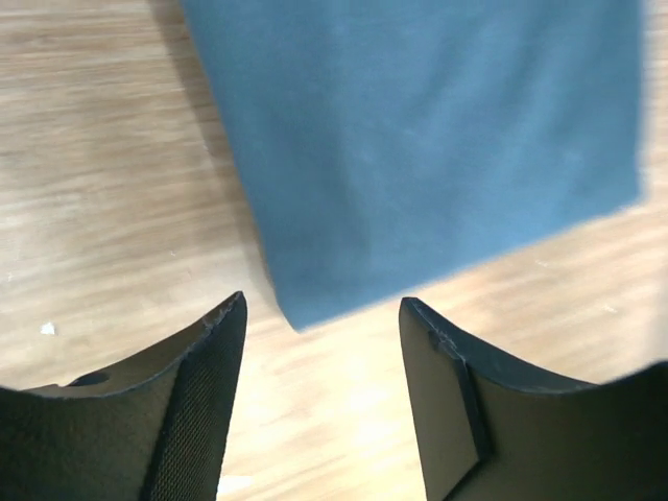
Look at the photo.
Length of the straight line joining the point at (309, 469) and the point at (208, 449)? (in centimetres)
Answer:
17.3 centimetres
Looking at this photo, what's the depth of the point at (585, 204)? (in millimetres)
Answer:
195 millimetres
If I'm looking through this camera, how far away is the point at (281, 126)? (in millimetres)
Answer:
136 millimetres
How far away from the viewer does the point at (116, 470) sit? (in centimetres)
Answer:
6.0 centimetres
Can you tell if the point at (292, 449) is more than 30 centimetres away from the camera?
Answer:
no
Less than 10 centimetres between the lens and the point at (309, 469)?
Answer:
no
